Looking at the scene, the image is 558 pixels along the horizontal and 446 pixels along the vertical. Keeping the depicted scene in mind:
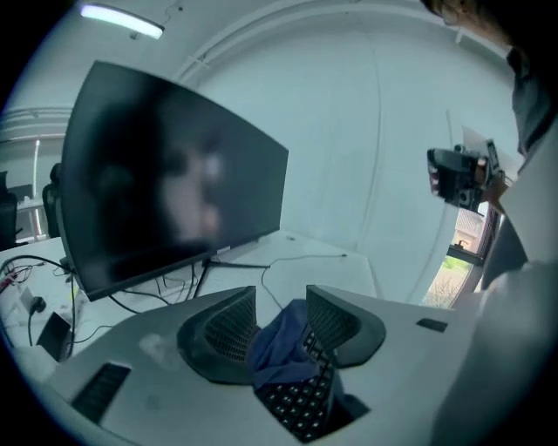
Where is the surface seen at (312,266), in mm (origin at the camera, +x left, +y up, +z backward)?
(-132, -185, -531)

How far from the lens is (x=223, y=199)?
0.292 m

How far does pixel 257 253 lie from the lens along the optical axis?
0.556 metres

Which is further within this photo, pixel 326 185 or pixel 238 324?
pixel 326 185

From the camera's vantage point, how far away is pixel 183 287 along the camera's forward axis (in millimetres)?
283

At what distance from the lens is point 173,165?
173 mm

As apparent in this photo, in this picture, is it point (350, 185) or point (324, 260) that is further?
point (350, 185)

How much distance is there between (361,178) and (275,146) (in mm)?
559

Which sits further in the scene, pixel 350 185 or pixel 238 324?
pixel 350 185

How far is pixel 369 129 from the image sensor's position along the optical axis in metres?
0.616

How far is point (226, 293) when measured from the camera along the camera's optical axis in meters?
0.076

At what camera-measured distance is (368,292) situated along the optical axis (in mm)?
388

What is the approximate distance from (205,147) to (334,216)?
2.499ft

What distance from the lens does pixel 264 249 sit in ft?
1.990

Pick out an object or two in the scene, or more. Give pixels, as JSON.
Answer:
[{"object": "keyboard", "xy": [307, 403]}, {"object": "cloth", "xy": [277, 351]}]

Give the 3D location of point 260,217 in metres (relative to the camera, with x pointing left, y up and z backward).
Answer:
(0.071, 0.017, -0.446)

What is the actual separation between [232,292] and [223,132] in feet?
1.011

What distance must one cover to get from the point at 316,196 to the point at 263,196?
0.495 m
